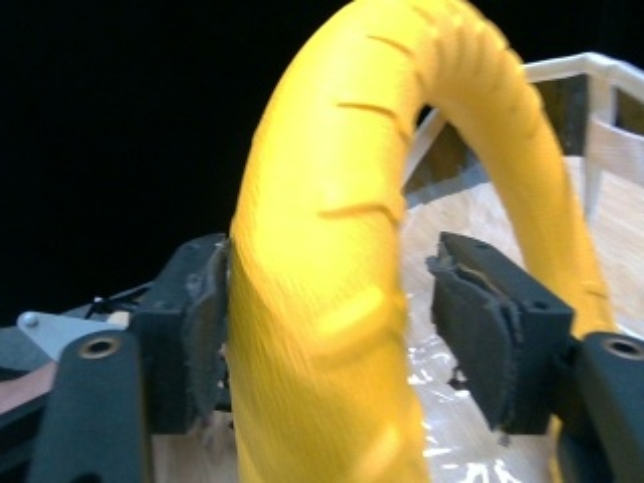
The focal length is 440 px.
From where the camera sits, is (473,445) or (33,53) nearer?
(473,445)

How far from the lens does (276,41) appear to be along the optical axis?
99.8 centimetres

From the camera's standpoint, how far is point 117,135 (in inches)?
40.89

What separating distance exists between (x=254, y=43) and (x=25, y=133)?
580mm

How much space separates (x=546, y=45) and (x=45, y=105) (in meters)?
1.311

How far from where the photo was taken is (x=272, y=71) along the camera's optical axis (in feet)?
3.379

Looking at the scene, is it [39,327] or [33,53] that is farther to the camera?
[33,53]

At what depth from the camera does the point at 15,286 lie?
48.54 inches

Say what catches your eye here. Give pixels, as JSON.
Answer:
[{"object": "curved tube", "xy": [343, 202]}]

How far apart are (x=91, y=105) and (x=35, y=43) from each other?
0.161 metres

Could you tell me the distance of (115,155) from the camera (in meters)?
1.066

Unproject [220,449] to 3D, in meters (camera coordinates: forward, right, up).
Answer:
(0.319, -0.075, -0.154)

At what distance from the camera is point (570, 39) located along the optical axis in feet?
3.918

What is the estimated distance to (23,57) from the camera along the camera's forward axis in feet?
2.939

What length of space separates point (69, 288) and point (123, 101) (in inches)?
24.80

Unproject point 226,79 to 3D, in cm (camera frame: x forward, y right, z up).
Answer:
(101.9, -22.7, 38.3)

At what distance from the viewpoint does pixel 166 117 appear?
40.91 inches

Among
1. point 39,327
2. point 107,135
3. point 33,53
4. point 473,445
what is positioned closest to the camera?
point 39,327
